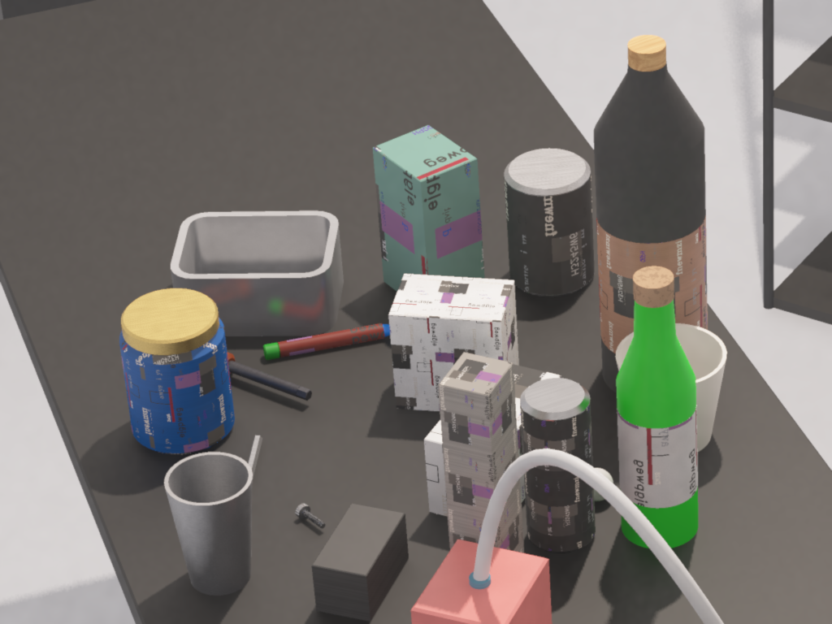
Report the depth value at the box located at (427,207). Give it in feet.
8.7
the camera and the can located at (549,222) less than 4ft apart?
no
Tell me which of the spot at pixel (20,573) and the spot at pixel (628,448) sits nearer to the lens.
spot at pixel (628,448)
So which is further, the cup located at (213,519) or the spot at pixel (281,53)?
spot at pixel (281,53)
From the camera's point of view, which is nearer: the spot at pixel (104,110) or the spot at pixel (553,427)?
spot at pixel (553,427)
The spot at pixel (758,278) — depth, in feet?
14.1
